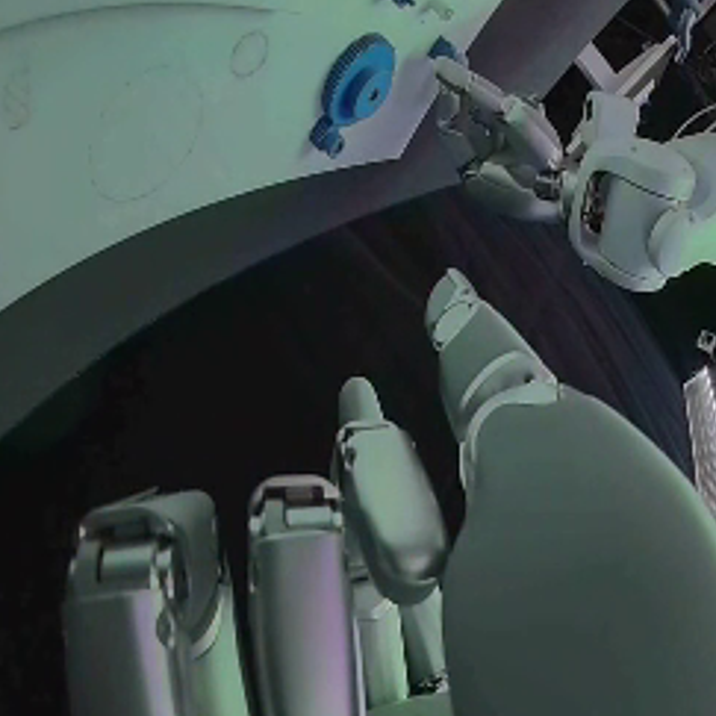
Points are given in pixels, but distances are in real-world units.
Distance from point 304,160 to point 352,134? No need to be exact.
2 inches
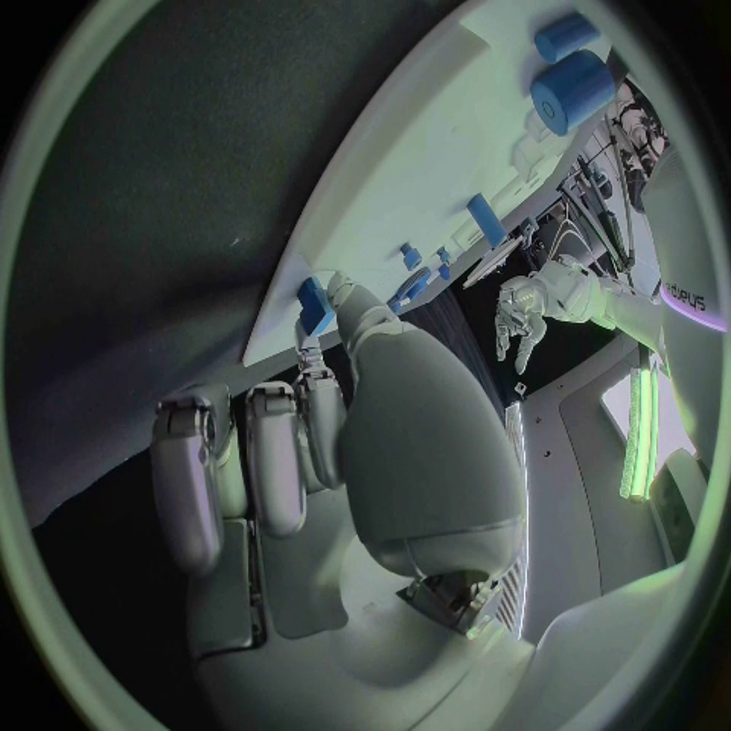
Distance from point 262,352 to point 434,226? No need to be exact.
7 inches
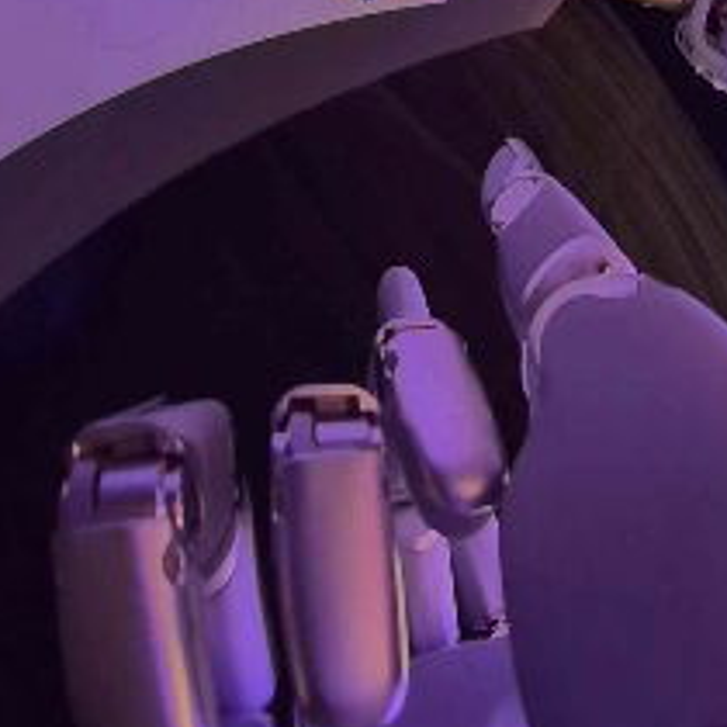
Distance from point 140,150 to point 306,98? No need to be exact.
6 inches
